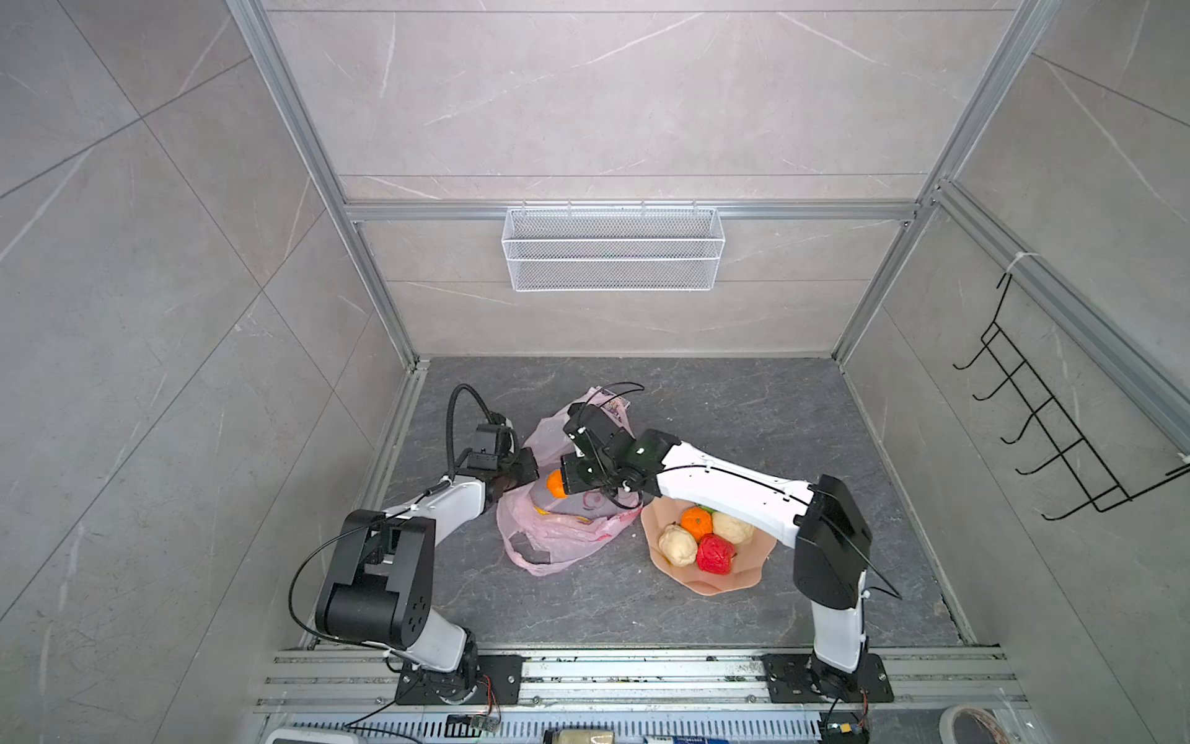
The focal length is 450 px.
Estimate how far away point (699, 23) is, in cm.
70.9
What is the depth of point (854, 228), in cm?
98.7
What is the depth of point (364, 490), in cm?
103.6
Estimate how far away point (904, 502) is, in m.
1.014
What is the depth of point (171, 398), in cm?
58.8
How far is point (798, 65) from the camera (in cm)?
75.8
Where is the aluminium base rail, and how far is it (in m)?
(968, 695), 0.746 m
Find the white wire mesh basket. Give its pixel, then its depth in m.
(569, 237), 0.938 m
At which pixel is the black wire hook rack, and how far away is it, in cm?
(1102, 489), 59.4 cm
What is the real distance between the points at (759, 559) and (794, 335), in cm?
64.4
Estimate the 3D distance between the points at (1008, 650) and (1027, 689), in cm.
5.7
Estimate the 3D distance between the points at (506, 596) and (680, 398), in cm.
60.3
